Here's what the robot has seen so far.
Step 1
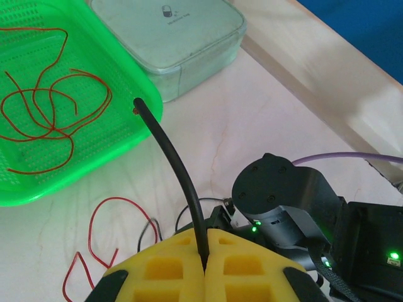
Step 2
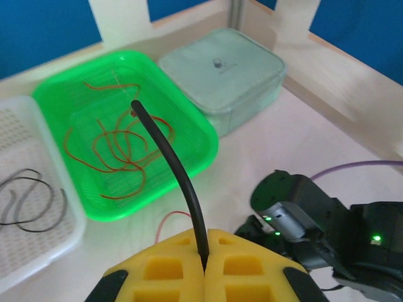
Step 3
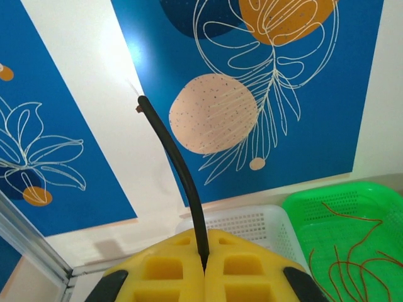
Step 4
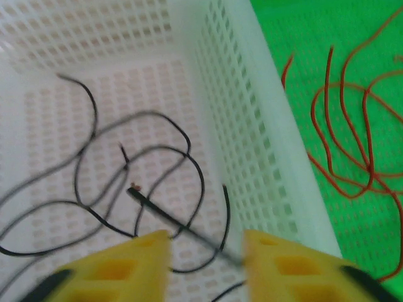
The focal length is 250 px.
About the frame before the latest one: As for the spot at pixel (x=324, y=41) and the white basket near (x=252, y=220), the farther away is the white basket near (x=252, y=220).
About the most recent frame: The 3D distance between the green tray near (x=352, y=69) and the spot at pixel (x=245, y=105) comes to 6.9 inches.
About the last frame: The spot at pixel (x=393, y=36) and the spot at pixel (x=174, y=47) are 9.6 inches apart.
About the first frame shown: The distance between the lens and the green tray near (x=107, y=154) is 12.8 inches.
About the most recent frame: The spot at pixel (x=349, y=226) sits 8.8 inches from the camera.
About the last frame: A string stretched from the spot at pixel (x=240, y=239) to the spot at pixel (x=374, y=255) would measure 4.8 inches.
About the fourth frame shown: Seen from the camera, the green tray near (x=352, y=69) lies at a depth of 10.4 inches.
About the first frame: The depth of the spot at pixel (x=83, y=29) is 17.8 inches.
